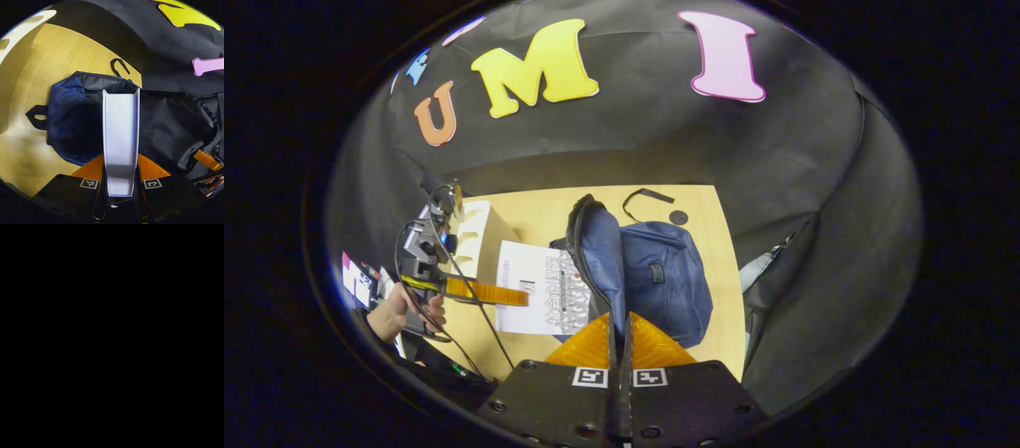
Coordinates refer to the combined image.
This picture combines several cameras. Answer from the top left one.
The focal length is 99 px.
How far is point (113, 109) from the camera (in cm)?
10.2
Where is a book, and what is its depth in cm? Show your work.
Location: (120, 134)
Endpoints: (103, 143), (138, 143)
Apparent size = 138 − 103 = 35 px
Physical size ≈ 3.8 cm
Depth = focal length × physical size / apparent size = 99 × 3.8 / 35 = 10.7 cm
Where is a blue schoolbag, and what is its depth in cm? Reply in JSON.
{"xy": [70, 121], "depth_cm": 23.7}
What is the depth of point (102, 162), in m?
0.109
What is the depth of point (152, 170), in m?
0.088
